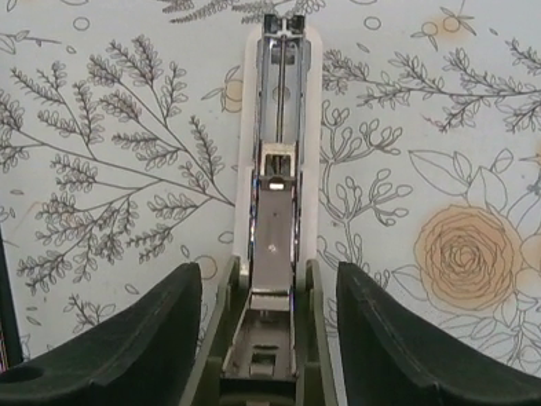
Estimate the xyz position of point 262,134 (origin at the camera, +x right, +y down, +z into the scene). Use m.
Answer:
(-0.003, -0.024, 0.191)

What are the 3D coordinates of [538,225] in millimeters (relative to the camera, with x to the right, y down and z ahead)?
(100, 8, 200)

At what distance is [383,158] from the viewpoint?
20.6 cm

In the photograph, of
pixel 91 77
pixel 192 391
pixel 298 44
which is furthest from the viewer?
pixel 91 77

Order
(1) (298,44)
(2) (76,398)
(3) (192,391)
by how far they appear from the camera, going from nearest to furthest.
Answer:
(2) (76,398)
(3) (192,391)
(1) (298,44)

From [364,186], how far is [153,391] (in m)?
0.13

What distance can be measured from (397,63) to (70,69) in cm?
12.9

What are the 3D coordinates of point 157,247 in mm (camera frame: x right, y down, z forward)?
(-42, 16, 201)

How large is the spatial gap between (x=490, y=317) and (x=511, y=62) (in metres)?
0.10

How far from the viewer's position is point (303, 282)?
0.17 metres

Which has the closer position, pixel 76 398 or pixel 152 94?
pixel 76 398

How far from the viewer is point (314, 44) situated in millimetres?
212

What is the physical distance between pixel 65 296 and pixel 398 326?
0.14 m

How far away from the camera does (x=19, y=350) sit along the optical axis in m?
0.19

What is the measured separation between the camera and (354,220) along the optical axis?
20.1 cm

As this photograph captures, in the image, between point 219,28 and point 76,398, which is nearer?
point 76,398

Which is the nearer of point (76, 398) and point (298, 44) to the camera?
point (76, 398)

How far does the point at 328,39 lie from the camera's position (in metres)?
0.21

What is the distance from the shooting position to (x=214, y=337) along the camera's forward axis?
0.12 meters

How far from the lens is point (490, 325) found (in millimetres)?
194

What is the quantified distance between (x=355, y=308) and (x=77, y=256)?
122 mm

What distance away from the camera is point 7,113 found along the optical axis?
0.693 ft

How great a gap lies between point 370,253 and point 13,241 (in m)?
0.13
